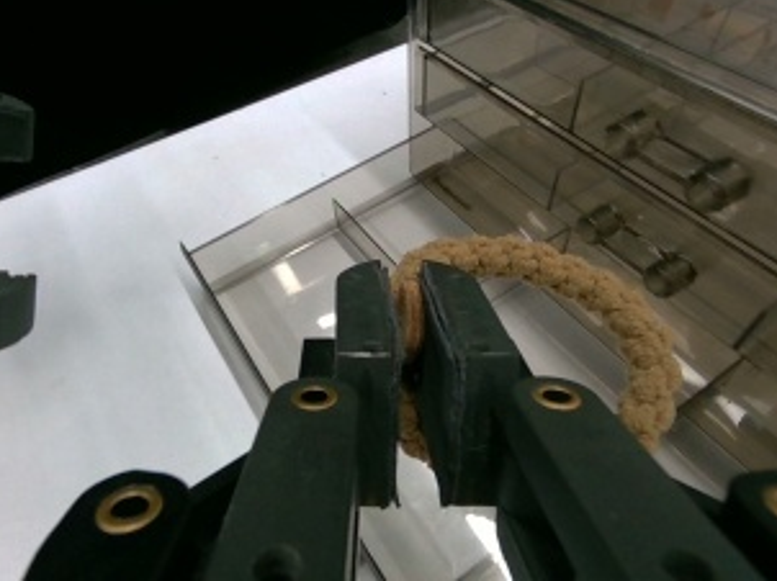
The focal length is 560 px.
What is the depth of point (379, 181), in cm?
25.3
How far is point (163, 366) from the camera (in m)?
0.218
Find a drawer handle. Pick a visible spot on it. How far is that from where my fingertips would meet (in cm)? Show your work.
Where the fingertips would meet: pixel (395, 304), depth ≈ 11.2 cm
Drawer handle: pixel (713, 178), depth ≈ 13.1 cm
Forward = object depth - fingertip depth = 13.1 - 11.2 = 1.9 cm
Right of the fingertips ≈ 7.6 cm
Down from the fingertips ≈ -2.8 cm
Total distance = √(forward² + right² + down²) = √(1.9² + 7.6² + (-2.8)²) = 8.3 cm
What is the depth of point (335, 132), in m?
0.303
